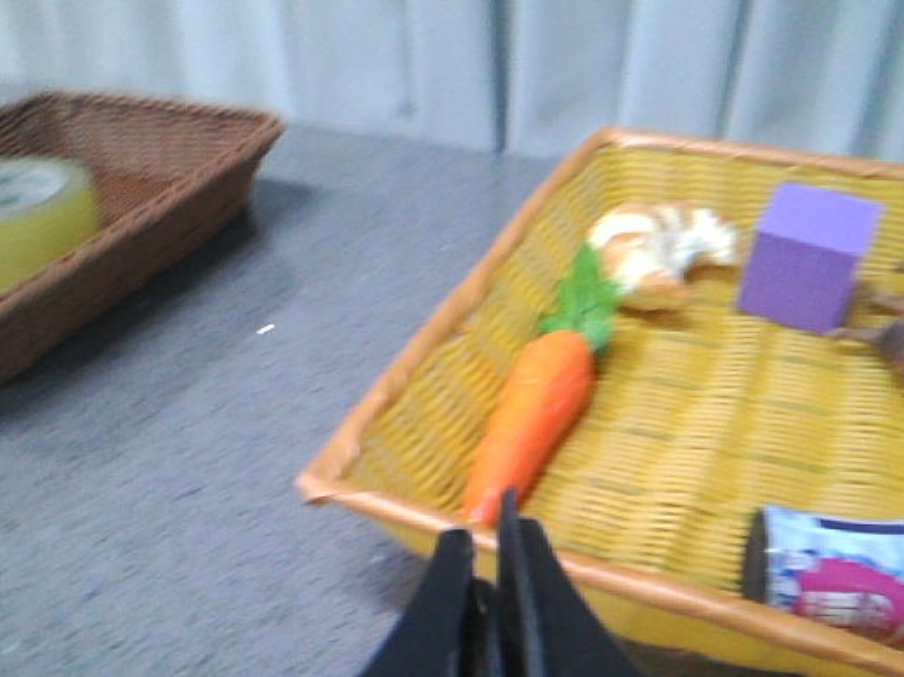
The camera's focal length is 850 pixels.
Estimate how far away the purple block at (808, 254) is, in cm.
50.6
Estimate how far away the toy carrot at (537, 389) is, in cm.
42.5
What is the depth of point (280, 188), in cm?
72.6
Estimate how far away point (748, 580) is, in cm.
33.4
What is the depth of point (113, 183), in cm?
70.5
